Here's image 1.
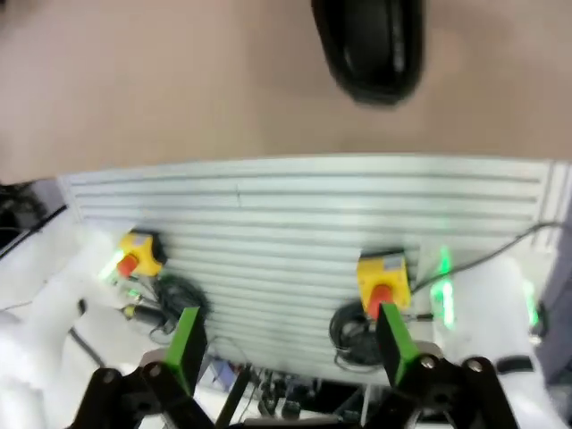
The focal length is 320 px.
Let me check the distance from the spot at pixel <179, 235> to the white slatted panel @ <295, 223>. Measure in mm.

253

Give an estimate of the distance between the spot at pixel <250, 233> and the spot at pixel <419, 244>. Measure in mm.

285

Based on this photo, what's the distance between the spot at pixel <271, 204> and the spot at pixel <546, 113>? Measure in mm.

409

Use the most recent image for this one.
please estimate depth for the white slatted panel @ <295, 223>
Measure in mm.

527

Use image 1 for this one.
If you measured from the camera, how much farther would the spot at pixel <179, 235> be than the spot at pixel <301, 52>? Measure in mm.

372

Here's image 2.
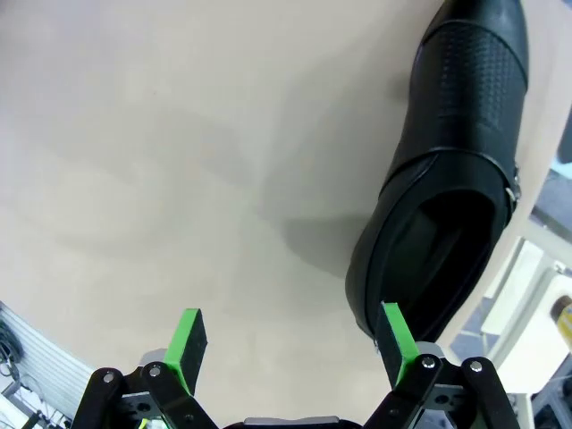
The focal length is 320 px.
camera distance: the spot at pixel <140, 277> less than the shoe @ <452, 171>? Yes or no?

No

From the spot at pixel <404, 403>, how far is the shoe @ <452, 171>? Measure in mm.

100

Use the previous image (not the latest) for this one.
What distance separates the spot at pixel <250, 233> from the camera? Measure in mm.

568

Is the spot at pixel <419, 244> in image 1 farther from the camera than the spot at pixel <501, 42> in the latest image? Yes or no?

Yes

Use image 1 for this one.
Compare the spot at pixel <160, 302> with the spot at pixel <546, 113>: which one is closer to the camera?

spot at pixel <546, 113>

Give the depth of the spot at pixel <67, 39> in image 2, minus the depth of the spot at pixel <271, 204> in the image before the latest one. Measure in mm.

-300

